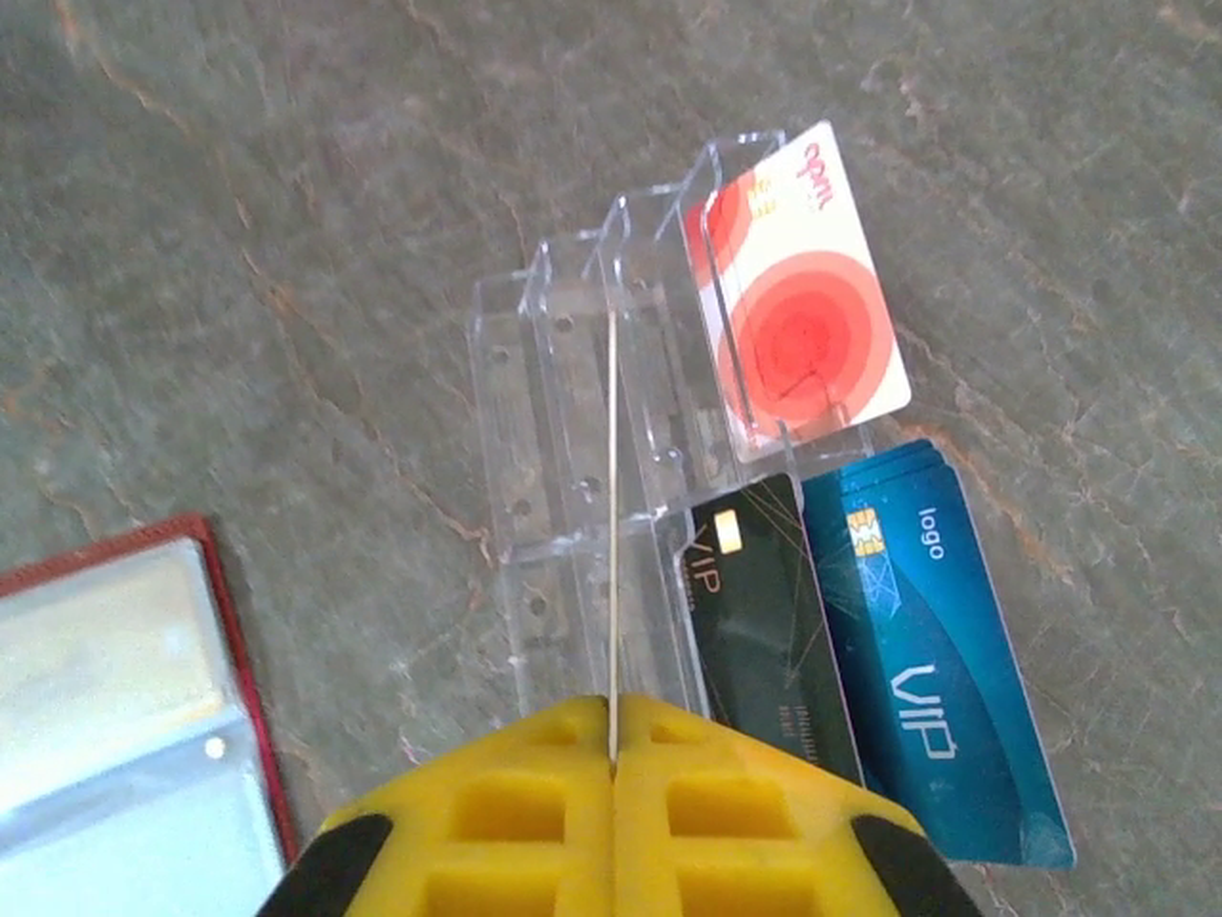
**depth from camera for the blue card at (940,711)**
0.169 m.

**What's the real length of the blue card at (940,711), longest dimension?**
0.086 m.

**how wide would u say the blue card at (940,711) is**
0.041 m.

